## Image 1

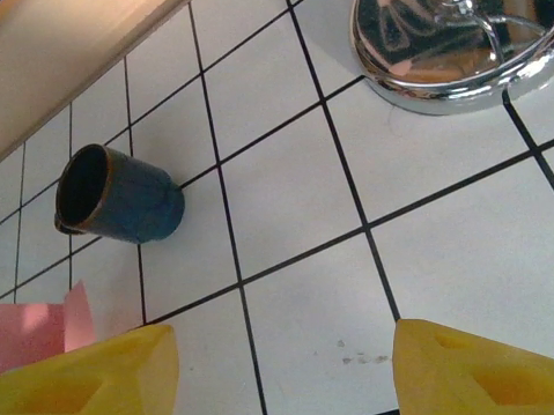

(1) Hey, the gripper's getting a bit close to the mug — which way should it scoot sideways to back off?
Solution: right
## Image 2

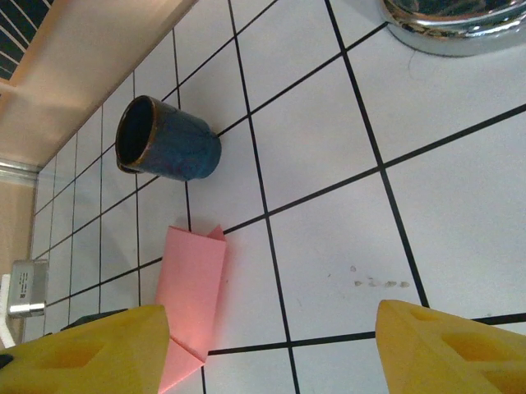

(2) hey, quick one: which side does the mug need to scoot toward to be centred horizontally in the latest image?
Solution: right
